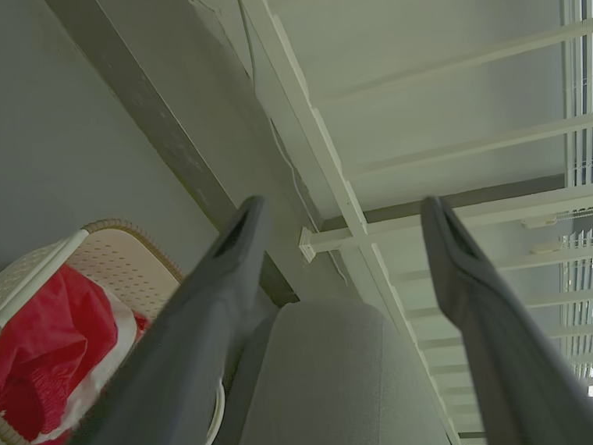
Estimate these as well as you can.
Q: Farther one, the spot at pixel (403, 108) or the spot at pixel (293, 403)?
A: the spot at pixel (403, 108)
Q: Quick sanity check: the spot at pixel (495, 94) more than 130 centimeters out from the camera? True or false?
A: false
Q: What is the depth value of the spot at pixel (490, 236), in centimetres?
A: 108.7 centimeters
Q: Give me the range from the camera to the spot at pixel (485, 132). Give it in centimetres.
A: 99.1 centimeters
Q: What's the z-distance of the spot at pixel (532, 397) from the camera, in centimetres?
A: 5.5 centimeters
